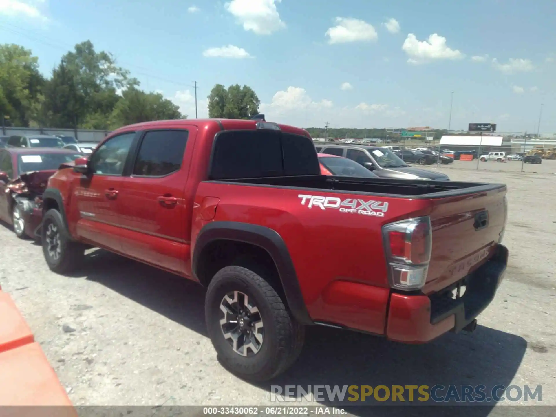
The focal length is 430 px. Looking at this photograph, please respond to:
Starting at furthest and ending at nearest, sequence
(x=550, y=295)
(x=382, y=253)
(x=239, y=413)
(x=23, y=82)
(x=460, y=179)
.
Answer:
(x=23, y=82)
(x=460, y=179)
(x=550, y=295)
(x=239, y=413)
(x=382, y=253)

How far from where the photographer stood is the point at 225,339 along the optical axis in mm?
3436

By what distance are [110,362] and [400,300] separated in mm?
2453

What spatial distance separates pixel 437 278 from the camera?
2676mm

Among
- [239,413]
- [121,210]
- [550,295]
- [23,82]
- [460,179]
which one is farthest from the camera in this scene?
[23,82]

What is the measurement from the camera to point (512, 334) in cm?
424

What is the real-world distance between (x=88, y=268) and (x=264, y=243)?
396 cm

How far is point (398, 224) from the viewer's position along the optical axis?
2.46 metres

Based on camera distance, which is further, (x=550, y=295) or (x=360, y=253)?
(x=550, y=295)

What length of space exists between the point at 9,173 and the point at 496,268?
8201 mm

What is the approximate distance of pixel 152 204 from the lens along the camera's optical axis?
4051 mm

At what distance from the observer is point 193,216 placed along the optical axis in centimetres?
368

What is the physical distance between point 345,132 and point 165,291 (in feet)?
175

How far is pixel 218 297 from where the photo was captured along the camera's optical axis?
3.45m

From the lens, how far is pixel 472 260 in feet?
10.4

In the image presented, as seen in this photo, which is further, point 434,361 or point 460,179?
point 460,179

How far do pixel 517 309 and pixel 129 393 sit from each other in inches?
166

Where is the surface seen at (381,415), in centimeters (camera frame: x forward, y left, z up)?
(296, -72, -144)

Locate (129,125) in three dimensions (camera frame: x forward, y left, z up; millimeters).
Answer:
(4719, 1637, 915)

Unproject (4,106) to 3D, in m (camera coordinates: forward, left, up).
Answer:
(54.03, 34.57, 12.89)

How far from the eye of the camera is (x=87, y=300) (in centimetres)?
485

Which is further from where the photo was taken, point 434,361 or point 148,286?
point 148,286

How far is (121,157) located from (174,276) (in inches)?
74.9
